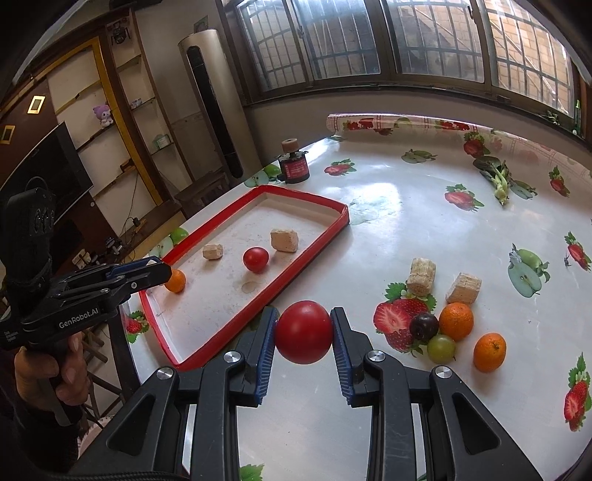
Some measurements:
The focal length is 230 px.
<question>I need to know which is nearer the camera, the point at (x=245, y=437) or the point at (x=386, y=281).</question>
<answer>The point at (x=245, y=437).</answer>
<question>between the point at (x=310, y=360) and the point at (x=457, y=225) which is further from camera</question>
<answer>The point at (x=457, y=225).</answer>
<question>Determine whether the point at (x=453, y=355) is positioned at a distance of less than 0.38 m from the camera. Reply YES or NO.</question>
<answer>YES.</answer>
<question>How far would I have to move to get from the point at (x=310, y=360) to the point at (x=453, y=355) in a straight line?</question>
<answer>0.138 m.</answer>
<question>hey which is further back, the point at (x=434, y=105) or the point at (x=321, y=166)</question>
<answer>The point at (x=434, y=105).</answer>
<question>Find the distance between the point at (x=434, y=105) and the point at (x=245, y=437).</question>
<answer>1.478 m.</answer>
